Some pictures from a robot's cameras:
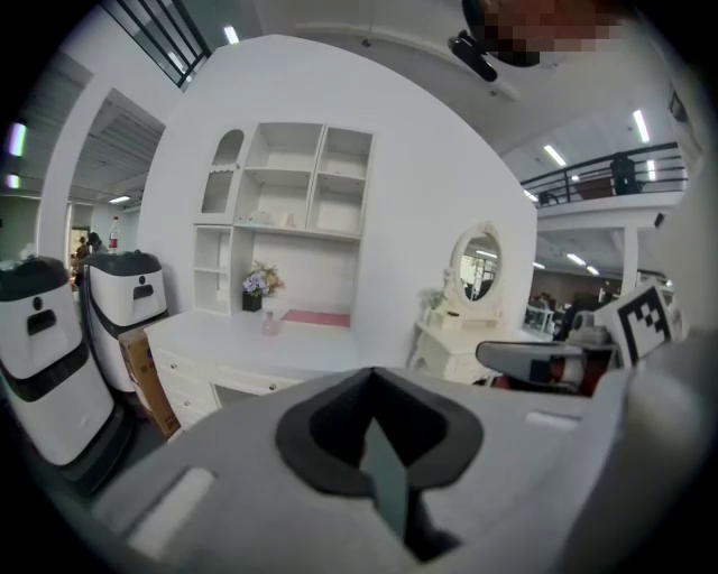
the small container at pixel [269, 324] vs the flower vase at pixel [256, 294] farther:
the flower vase
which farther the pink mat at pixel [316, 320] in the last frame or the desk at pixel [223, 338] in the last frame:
the pink mat
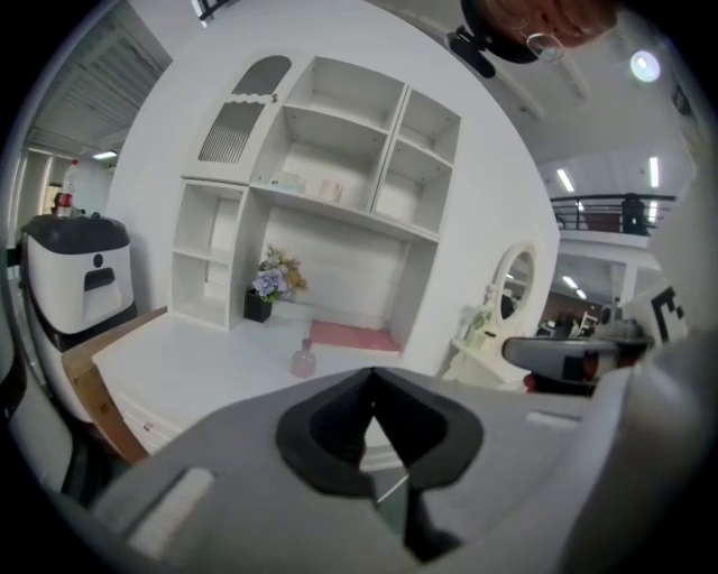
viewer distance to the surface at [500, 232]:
93.7 cm
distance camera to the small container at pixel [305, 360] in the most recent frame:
43.4 cm
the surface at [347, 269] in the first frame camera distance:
108.1 cm
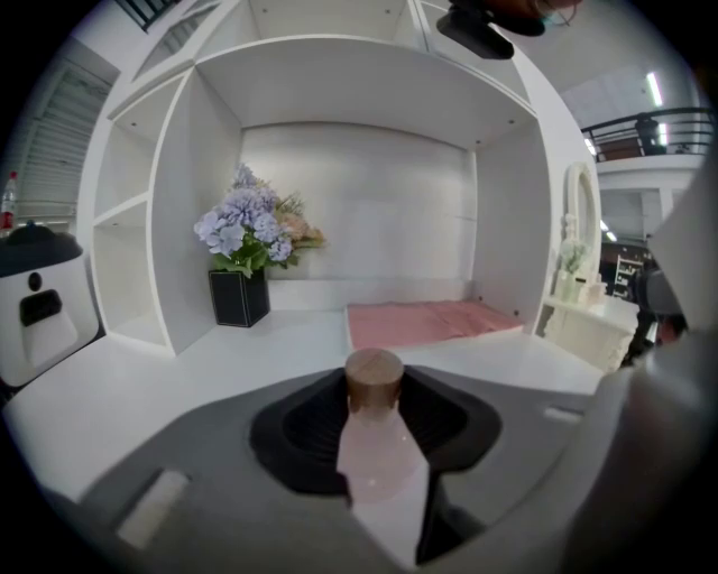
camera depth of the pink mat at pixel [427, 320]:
33.6 cm
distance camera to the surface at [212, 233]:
17.0 cm
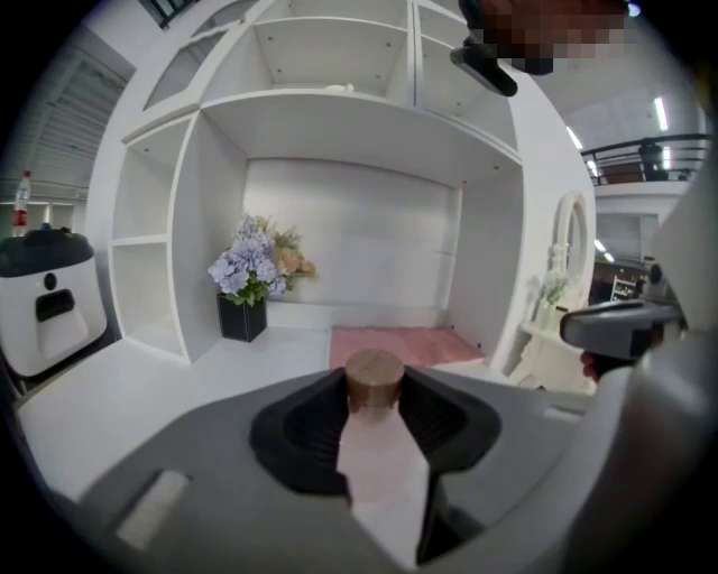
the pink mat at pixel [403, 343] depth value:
41.9 cm
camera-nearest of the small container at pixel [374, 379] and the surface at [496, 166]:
the small container at pixel [374, 379]
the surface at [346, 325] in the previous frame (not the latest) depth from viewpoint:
32.0 cm
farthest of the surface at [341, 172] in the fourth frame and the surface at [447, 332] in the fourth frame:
the surface at [447, 332] in the fourth frame
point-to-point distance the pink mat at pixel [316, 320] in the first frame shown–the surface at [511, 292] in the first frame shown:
172.6 cm
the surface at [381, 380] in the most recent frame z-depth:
8.5 cm
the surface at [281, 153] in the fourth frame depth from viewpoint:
35.9 cm
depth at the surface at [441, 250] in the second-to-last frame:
45.4 cm
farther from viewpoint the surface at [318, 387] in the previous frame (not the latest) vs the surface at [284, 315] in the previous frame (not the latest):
the surface at [284, 315] in the previous frame (not the latest)
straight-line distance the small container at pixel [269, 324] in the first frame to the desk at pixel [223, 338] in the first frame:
21.3 cm
